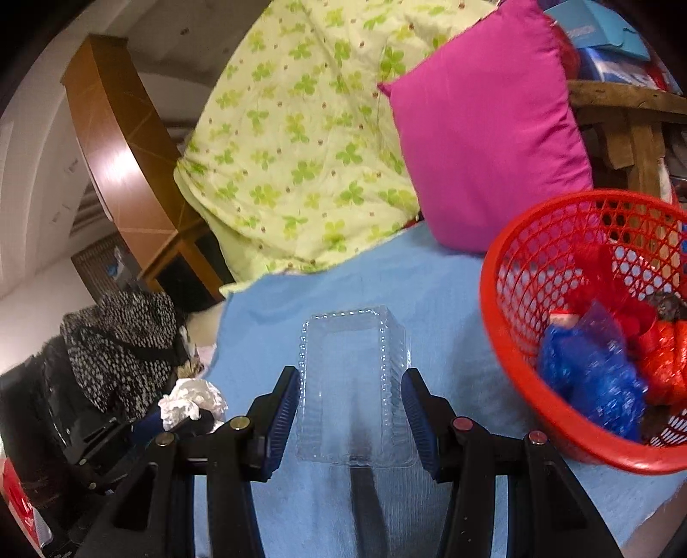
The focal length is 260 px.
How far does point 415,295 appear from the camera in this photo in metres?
0.422

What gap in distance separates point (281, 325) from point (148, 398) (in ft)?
1.457

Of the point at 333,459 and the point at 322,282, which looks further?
the point at 322,282

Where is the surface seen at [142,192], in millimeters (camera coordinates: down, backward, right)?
(-508, -861, -939)

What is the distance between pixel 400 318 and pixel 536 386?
1.010 ft

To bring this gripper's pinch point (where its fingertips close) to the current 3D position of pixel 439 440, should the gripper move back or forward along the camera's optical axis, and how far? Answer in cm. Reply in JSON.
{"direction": "back", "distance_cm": 5.8}

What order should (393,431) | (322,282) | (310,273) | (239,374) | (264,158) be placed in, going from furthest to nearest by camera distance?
(264,158) → (310,273) → (322,282) → (239,374) → (393,431)

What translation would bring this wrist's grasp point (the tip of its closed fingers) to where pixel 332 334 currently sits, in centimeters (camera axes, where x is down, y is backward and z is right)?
(-2.2, 0.4, -0.8)

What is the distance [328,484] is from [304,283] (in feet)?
2.005

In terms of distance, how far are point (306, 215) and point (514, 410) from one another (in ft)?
3.105

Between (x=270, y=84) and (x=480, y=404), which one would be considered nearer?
(x=480, y=404)

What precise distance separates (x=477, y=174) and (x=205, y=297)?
1176mm

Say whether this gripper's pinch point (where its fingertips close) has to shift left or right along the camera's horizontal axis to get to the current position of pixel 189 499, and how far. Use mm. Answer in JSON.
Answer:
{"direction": "left", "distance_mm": 50}

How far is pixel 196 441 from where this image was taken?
7.2 centimetres

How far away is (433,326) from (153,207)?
1.230m

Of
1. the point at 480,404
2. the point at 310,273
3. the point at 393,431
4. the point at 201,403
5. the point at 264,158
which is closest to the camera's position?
the point at 393,431

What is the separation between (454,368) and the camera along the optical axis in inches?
10.85

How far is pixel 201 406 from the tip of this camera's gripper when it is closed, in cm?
11.2

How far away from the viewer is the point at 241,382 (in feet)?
1.714

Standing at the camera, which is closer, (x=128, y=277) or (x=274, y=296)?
(x=274, y=296)

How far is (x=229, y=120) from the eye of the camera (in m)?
0.885

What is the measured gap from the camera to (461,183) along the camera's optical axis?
32.7cm

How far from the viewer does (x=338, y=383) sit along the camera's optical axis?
0.116 metres

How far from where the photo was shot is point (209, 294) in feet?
3.611

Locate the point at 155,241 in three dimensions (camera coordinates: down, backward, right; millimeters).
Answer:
(-288, -976, -900)

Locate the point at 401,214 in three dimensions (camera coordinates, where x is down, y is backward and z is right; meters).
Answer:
(-0.304, -0.857, 0.185)

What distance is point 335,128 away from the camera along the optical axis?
864 millimetres
